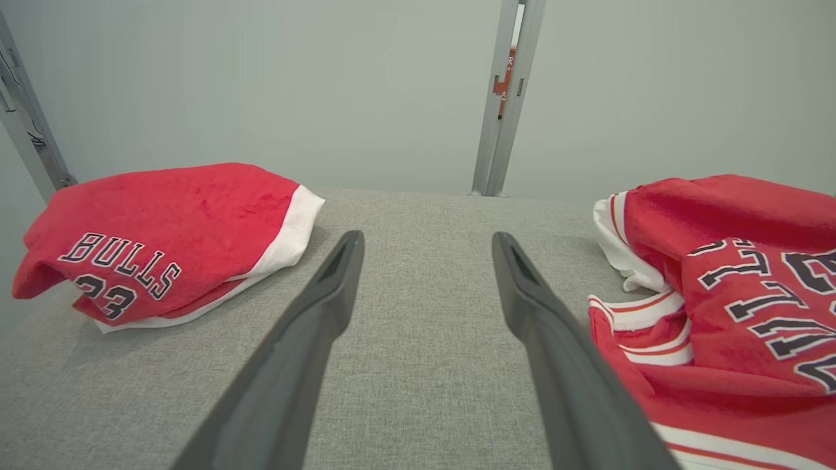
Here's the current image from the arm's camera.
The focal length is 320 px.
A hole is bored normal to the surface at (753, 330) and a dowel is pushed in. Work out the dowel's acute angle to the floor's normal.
35 degrees
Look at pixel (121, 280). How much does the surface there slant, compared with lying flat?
85 degrees
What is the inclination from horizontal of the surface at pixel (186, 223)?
29 degrees
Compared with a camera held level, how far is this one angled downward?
35 degrees
